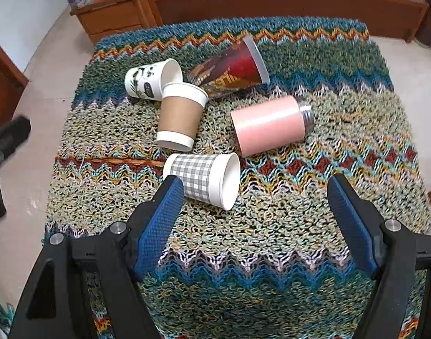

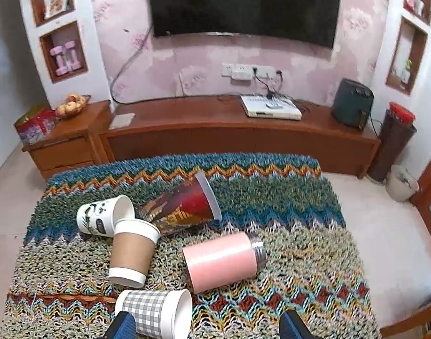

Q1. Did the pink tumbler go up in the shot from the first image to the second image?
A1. No

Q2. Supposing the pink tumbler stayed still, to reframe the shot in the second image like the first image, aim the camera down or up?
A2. Down

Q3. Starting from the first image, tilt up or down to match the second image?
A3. Up

